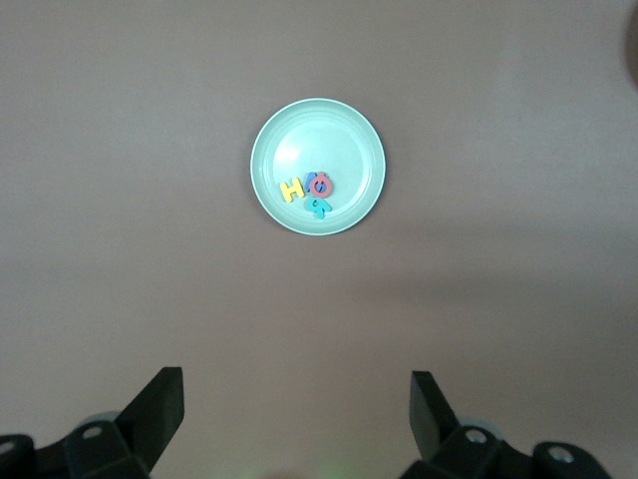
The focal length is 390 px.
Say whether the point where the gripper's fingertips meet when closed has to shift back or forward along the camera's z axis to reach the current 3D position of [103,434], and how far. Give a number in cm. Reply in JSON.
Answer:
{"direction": "back", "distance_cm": 5.7}

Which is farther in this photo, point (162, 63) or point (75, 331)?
point (75, 331)

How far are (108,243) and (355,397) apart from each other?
0.485 metres

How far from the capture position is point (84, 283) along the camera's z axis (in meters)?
0.632

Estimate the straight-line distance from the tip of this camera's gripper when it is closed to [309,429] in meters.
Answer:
0.577

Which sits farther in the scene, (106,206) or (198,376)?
(198,376)

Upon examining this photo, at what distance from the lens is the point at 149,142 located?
0.592 metres

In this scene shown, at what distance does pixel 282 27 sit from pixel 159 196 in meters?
0.316

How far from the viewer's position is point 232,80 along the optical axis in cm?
57.6

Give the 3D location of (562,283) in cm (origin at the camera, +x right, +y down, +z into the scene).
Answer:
(39.5, 6.6, 62.9)

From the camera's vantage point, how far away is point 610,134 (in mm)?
587

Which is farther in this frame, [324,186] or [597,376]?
[597,376]

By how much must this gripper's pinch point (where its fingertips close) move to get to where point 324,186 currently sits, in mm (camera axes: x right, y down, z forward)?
(14, -150, 429)

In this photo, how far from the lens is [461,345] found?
64.8 cm

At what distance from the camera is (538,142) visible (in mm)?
590

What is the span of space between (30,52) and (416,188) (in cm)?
61.4

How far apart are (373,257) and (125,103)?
1.478 feet

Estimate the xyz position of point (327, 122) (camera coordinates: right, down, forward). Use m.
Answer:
(0.008, -0.182, 0.580)

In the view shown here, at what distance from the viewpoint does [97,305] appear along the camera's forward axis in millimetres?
639

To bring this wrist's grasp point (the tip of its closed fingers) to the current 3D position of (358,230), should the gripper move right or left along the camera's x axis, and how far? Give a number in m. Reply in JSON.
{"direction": "right", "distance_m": 0.068}

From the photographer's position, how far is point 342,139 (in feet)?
1.920

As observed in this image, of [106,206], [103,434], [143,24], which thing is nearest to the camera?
[103,434]

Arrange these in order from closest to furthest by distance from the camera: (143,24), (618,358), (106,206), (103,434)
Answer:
1. (103,434)
2. (143,24)
3. (106,206)
4. (618,358)

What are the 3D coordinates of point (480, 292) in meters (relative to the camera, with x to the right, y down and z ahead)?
(0.261, 0.081, 0.632)

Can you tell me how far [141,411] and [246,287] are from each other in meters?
0.515

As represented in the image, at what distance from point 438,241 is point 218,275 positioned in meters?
0.358

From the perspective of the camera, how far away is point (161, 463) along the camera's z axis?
0.690 metres
